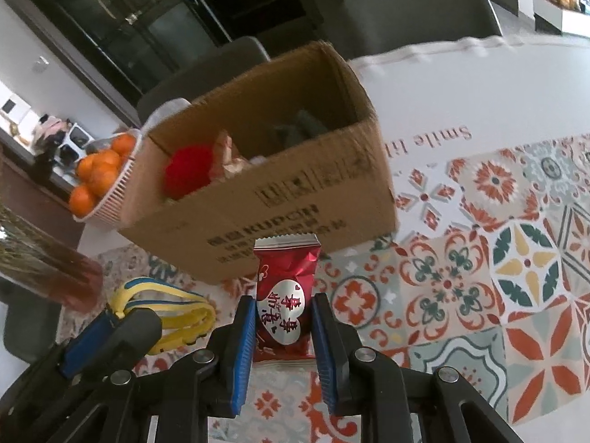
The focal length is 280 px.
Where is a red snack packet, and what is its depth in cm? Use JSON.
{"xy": [289, 259], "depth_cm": 12.0}
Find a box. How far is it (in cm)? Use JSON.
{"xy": [328, 186], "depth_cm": 19.8}
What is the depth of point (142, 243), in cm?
24.1
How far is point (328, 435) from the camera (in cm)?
20.3
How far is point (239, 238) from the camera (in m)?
0.249
